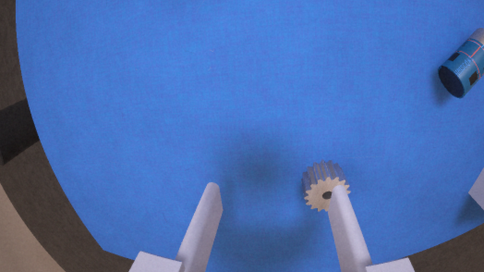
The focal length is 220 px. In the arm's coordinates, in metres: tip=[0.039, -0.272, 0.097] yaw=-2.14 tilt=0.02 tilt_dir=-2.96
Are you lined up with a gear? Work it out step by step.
Gear: at (322, 183)
Spot straight below the gripper: (275, 160)
Offset right in the picture ≈ 0.029 m
Offset up in the picture ≈ -0.004 m
Picture right, in the arm's axes = (cos(yaw), sin(yaw)) = (cos(-2.14), sin(-2.14)) = (-0.539, -0.842)
Picture up, in the arm's axes = (-sin(yaw), cos(yaw)) = (0.842, -0.539)
Move = offset right × picture right + offset up × picture up = 0.029 × (-0.539, -0.842) + (-0.004) × (0.842, -0.539) = (-0.019, -0.022) m
New position = tip + move = (0.039, -0.272) + (-0.019, -0.022) = (0.020, -0.294) m
Length of the move = √((-0.019)² + (-0.022)²) = 0.029 m
Lined up (within 0.02 m)? 0.029 ≥ 0.02, so no
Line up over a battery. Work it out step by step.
Battery: at (469, 62)
Spot straight below the gripper: (275, 160)
Offset right in the picture ≈ 0.120 m
Offset up in the picture ≈ 0.077 m
Picture right, in the arm's axes = (cos(yaw), sin(yaw)) = (cos(-2.14), sin(-2.14)) = (-0.539, -0.842)
Picture up, in the arm's axes = (-sin(yaw), cos(yaw)) = (0.842, -0.539)
Move = offset right × picture right + offset up × picture up = 0.120 × (-0.539, -0.842) + 0.077 × (0.842, -0.539) = (0.000, -0.143) m
New position = tip + move = (0.039, -0.272) + (0.000, -0.143) = (0.039, -0.415) m
Length of the move = √(0.000² + (-0.143)²) = 0.143 m
Lined up already (within 0.02 m)? 0.143 ≥ 0.02, so no
